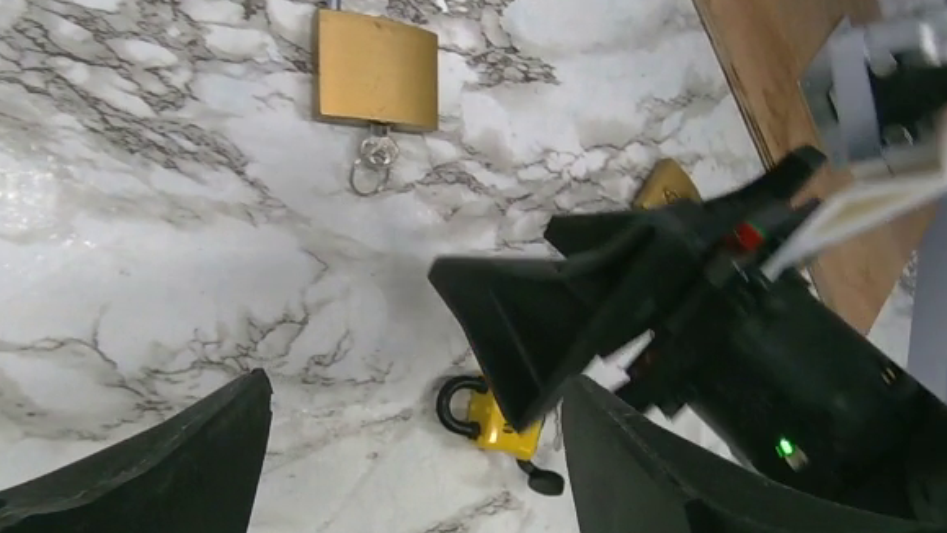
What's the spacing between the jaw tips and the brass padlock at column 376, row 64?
21.6 cm.
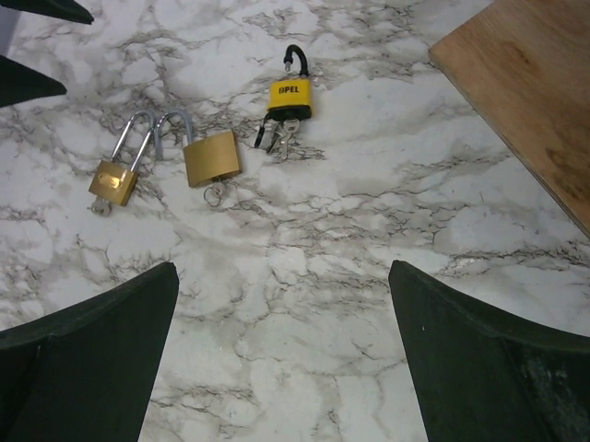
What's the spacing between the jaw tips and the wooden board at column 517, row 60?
34.0 cm.
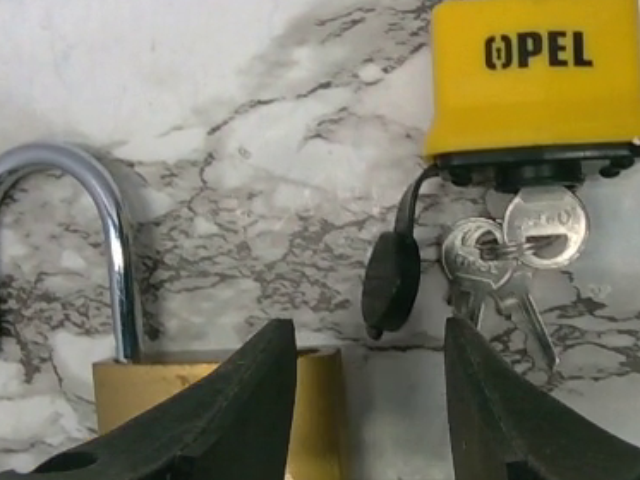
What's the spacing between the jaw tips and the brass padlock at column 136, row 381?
6.6 cm.
